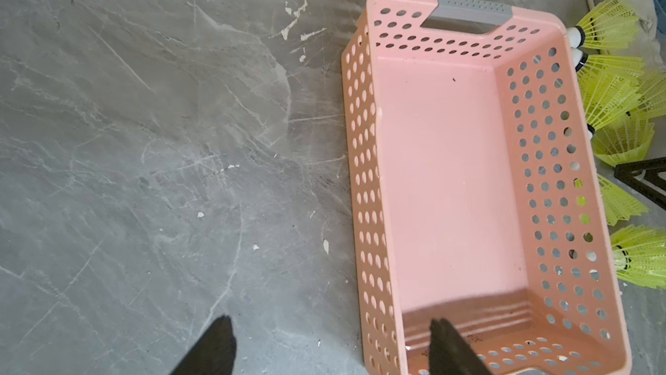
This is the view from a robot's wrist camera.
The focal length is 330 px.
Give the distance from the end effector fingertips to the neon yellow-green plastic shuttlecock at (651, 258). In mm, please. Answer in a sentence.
It measures 426 mm.

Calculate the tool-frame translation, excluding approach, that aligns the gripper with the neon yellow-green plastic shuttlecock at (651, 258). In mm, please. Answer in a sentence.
It's 340 mm to the right and 164 mm down in the gripper's frame.

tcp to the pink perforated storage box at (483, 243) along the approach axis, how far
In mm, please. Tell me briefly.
Around 199 mm to go.

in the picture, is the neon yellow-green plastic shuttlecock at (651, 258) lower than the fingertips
No.

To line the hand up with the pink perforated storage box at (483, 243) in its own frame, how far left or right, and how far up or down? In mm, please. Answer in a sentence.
To line the gripper up with the pink perforated storage box at (483, 243) in its own frame, it should move 161 mm to the right and 146 mm down.

